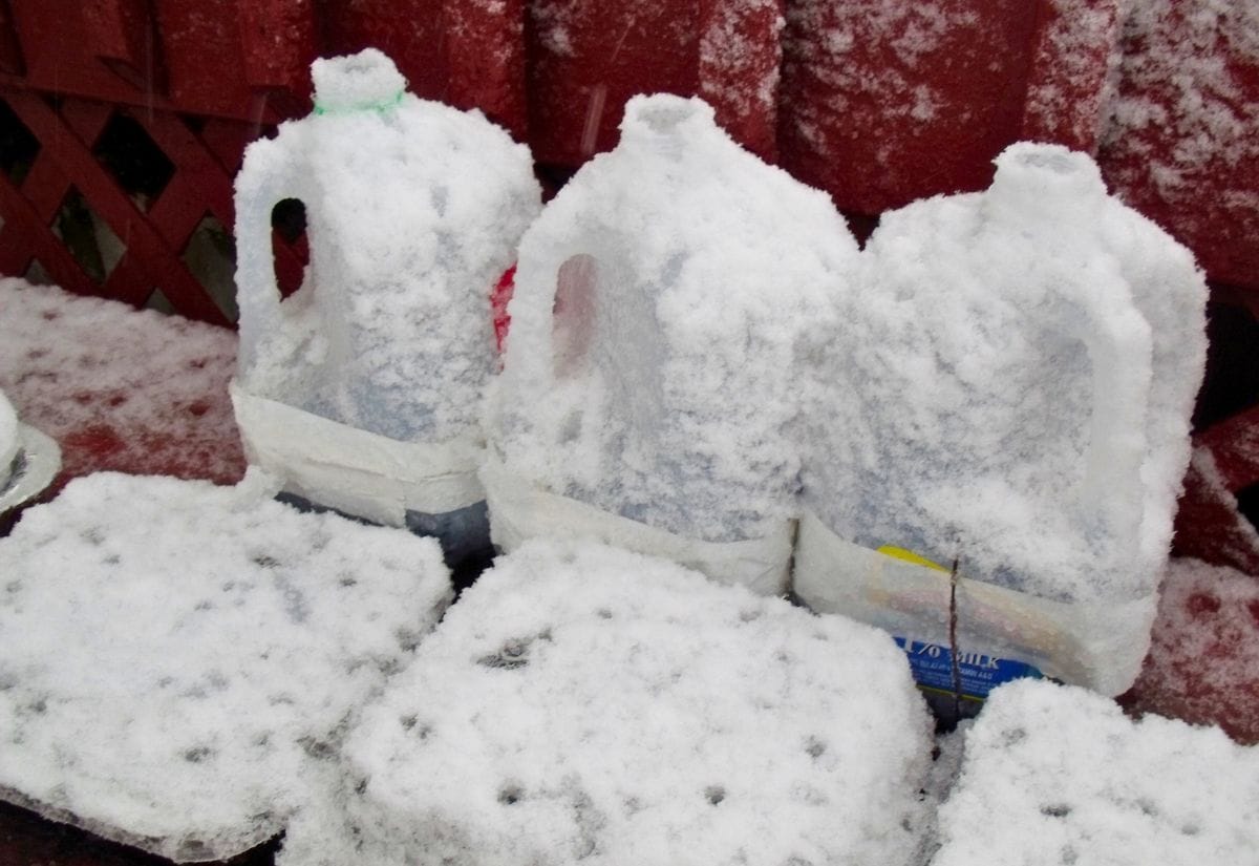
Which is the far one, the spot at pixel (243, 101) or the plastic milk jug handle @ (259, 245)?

The spot at pixel (243, 101).

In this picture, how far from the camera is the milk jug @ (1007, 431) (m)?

Around 0.789 m.

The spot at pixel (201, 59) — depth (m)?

Around 1.062 m.

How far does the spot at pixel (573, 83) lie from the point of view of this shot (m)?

Around 0.973 m.

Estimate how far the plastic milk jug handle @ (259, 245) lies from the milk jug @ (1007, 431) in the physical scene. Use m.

Around 0.390 m.

